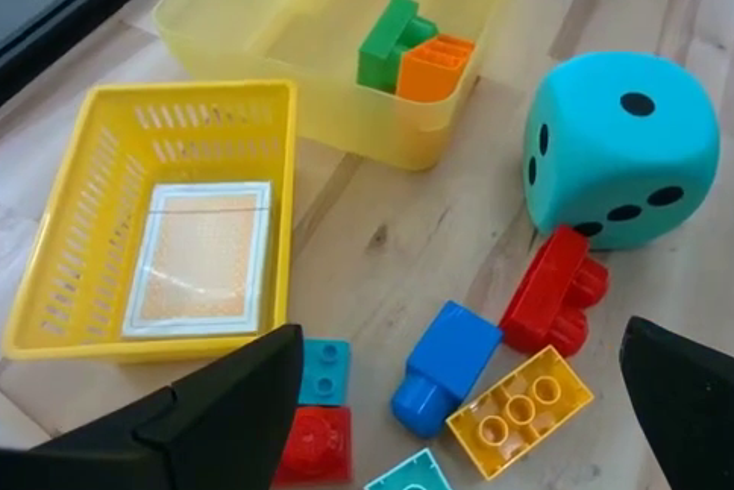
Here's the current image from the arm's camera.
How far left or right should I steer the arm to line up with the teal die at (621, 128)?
Right: 3.4 inches.
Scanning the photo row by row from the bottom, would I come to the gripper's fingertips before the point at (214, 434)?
Nope.
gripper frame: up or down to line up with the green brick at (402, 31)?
Up.
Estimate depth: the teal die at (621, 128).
9.1 inches.
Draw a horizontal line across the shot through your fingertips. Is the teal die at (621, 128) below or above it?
Above.
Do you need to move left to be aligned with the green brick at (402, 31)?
Yep.
